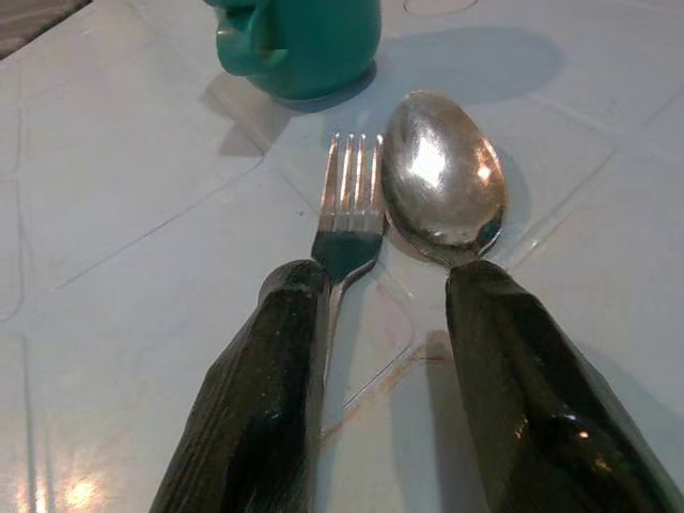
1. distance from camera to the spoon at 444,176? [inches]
Approximately 5.0 in.
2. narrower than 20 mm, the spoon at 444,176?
No.
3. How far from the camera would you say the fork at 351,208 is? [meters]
Approximately 0.145 m.
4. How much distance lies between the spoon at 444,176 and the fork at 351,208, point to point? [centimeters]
Around 3.3 cm, point to point.
